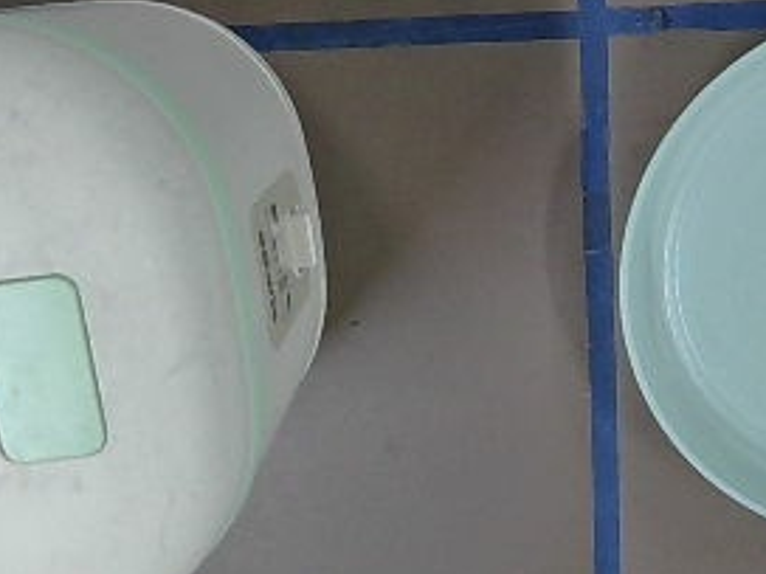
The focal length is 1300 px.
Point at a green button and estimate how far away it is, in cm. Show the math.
Location: (32, 339)
Edges: (20, 280), (56, 459)
Size in the image = sqrt((56 - 20)**2 + (459 - 280)**2) = 183 px
Physical size ~ 4.5 cm
Depth = focal length * physical size / size in the image = 1300 * 4.5 / 183 = 32.0 cm
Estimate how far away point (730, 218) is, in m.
0.473
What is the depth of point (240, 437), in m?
0.335
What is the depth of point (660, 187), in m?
0.463
